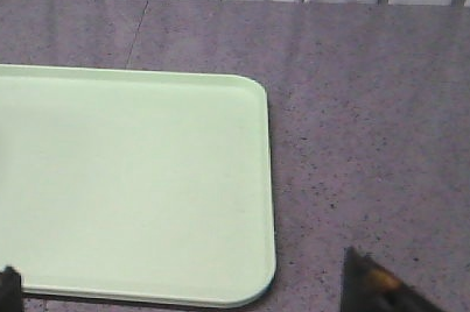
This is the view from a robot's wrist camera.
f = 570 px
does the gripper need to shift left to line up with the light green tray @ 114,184 Yes.
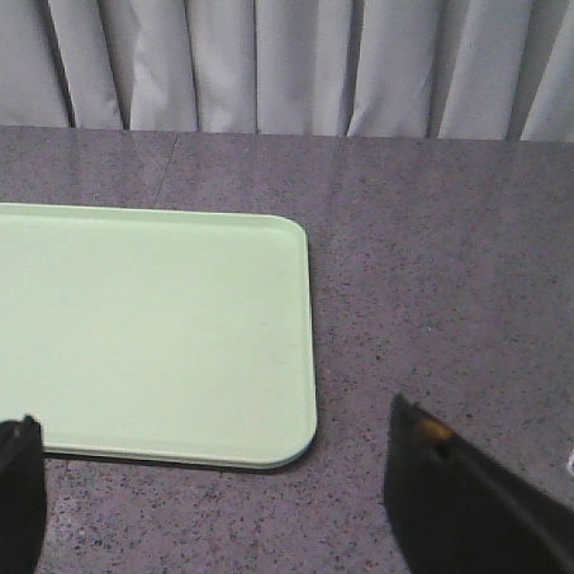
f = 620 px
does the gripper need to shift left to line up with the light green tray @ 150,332 Yes.
